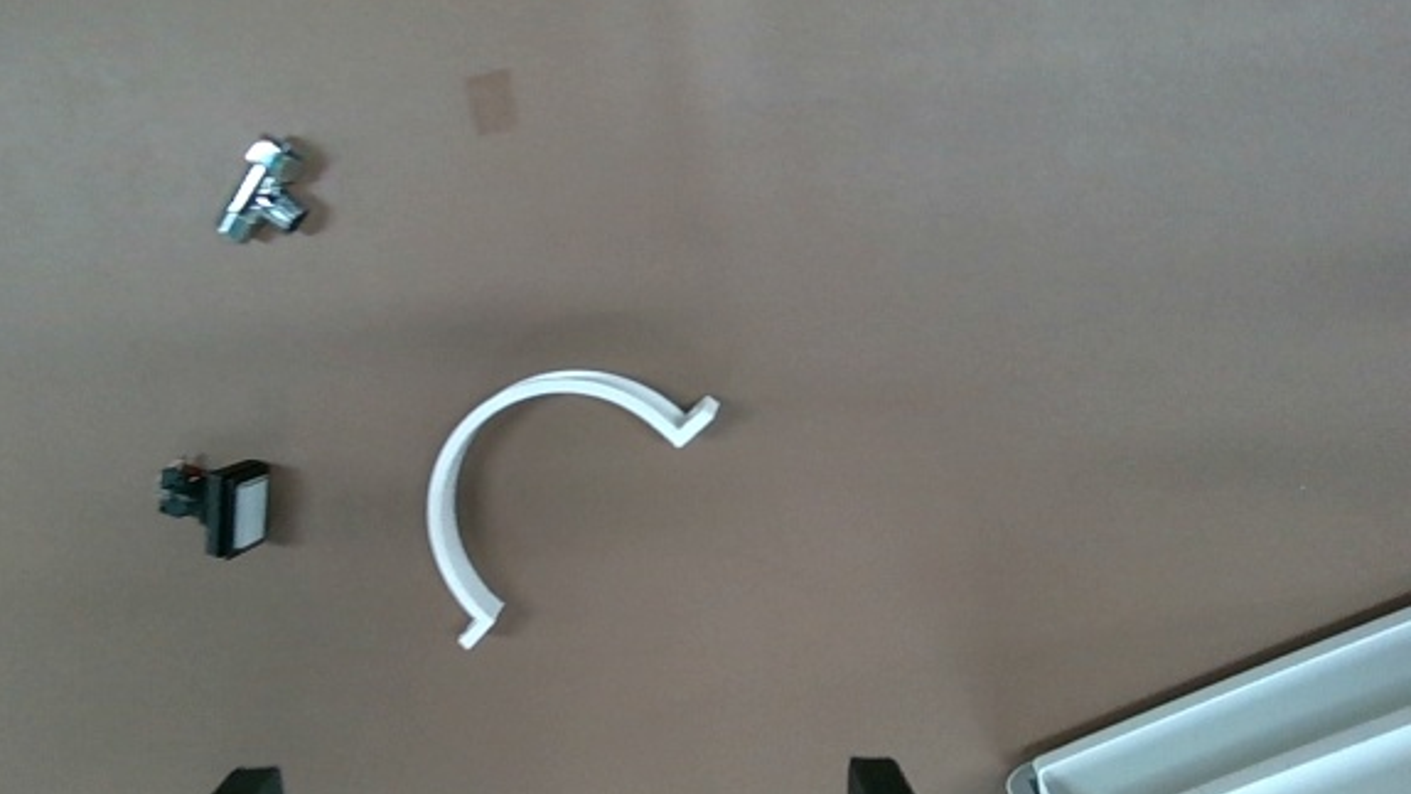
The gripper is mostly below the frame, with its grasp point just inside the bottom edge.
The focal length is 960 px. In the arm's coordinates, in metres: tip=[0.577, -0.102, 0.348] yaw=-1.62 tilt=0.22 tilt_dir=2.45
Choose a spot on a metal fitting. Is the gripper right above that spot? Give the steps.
Metal fitting: at (264, 190)
Going straight down, the gripper lands at: (700, 364)
Error right in the image ≈ -0.226 m
Error up in the image ≈ 0.094 m
Image right, in the arm's axes = (cos(yaw), sin(yaw)) = (cos(-1.62), sin(-1.62)) = (-0.049, -0.999)
Image up, in the arm's axes = (-sin(yaw), cos(yaw)) = (0.999, -0.049)
Move = error right × image right + error up × image up = -0.226 × (-0.049, -0.999) + 0.094 × (0.999, -0.049) = (0.105, 0.221) m
Goal = tip + move = (0.577, -0.102) + (0.105, 0.221) = (0.682, 0.119) m
Distance to move = √(0.105² + 0.221²) = 0.245 m
Lined up (within 0.02 m)? 0.245 ≥ 0.02, so no
